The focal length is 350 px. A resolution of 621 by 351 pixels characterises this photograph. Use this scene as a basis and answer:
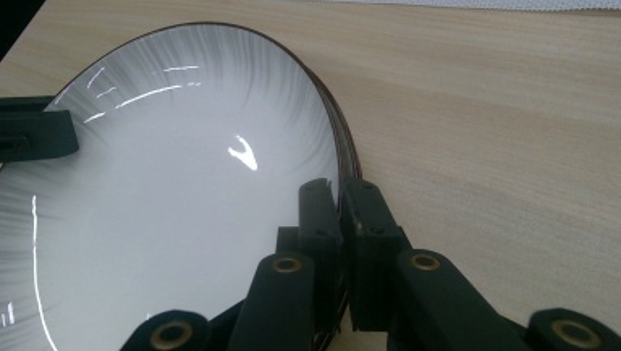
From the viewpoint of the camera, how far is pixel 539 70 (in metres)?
0.15

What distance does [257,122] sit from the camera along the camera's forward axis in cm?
17.9

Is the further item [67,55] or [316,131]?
[67,55]

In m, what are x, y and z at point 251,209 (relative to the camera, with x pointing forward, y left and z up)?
(0.170, 0.029, -0.017)

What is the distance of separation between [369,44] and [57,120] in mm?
169

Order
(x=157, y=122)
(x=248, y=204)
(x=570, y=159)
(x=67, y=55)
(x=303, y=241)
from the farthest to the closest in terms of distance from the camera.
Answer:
(x=67, y=55) → (x=157, y=122) → (x=248, y=204) → (x=570, y=159) → (x=303, y=241)

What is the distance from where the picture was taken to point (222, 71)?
0.612 feet

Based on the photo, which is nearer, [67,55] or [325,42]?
[325,42]

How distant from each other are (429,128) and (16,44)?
42.0cm

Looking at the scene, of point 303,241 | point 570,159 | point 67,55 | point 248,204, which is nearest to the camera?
point 303,241

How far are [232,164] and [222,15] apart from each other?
0.13 meters

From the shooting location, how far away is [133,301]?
0.18 m

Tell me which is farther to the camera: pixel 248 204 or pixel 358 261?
pixel 248 204

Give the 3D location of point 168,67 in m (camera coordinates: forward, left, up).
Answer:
(0.190, 0.077, 0.059)

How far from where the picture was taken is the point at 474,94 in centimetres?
16.1

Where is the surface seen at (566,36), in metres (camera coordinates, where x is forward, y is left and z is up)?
(0.155, -0.111, 0.060)

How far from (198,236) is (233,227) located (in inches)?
0.83

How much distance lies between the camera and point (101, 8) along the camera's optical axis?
318 millimetres

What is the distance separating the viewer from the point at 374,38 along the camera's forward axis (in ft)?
0.63

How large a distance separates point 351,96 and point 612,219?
11.8 cm

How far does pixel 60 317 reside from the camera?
0.574 feet

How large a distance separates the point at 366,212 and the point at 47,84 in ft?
1.11

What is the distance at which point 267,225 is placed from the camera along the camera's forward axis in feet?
0.54
